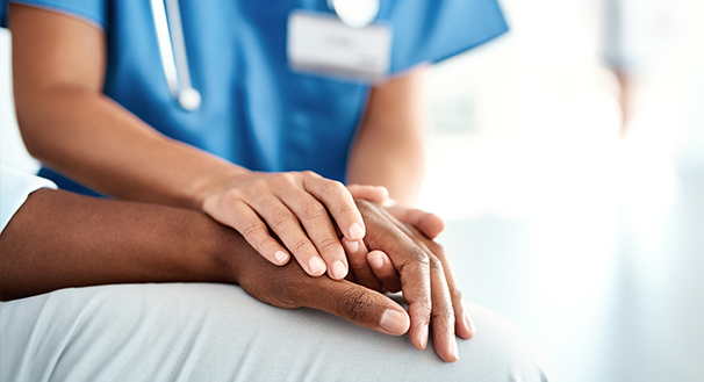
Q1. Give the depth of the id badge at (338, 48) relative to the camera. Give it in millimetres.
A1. 540 millimetres.

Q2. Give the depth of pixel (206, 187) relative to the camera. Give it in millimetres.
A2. 363 millimetres.

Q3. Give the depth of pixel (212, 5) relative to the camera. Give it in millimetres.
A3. 482 millimetres.

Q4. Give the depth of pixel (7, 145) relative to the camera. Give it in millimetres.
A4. 637 millimetres.

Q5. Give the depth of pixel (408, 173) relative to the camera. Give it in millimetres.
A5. 547 millimetres.

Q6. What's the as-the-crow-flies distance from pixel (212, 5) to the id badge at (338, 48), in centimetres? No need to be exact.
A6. 11 centimetres.

